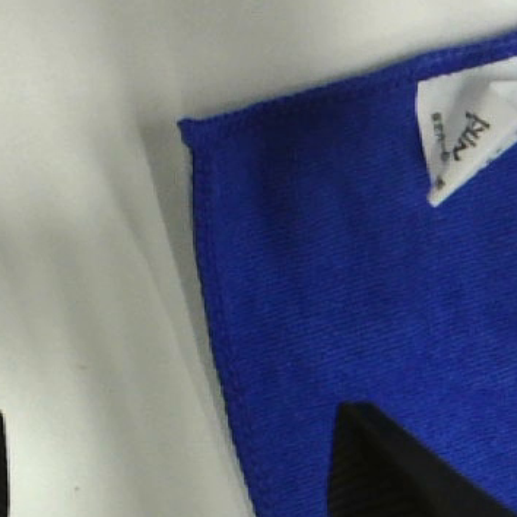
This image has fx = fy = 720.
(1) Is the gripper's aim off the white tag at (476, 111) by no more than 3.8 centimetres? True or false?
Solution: False.
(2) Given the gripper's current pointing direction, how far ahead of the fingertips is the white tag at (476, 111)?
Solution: 6.1 centimetres.
